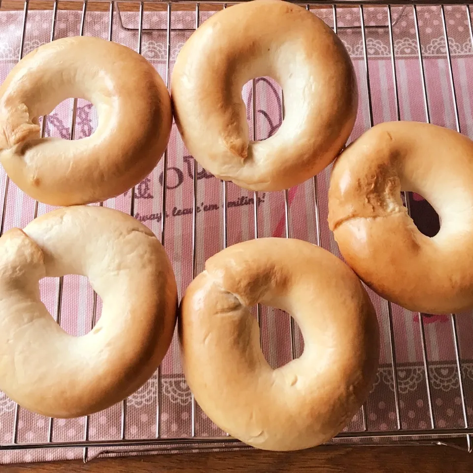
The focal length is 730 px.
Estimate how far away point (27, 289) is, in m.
0.360
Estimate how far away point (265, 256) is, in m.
0.358
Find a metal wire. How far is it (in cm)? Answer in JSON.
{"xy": [193, 237], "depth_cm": 41.4}
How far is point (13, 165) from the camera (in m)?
0.373
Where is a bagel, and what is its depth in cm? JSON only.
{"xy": [241, 356], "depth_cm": 35.0}
